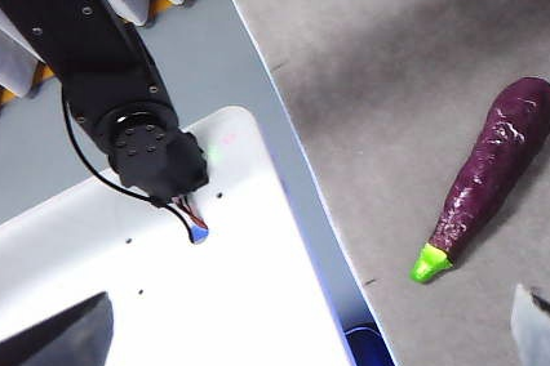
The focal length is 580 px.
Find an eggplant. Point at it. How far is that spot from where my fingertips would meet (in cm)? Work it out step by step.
Where the fingertips would meet: pixel (320, 305), depth ≈ 13.4 cm
Eggplant: pixel (519, 119), depth ≈ 40.4 cm
Ahead = object depth - fingertip depth = 40.4 - 13.4 = 27.0 cm
Right of the fingertips ≈ 13.7 cm
Down from the fingertips ≈ -7.8 cm
Distance = sqrt(ahead^2 + right^2 + down^2) = sqrt(27.0^2 + 13.7^2 + (-7.8)^2) = 31.3 cm
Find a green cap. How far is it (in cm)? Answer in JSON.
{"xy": [433, 259], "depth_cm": 40.5}
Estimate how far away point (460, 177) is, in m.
0.41
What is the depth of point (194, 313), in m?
0.47
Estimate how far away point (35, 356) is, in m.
0.10
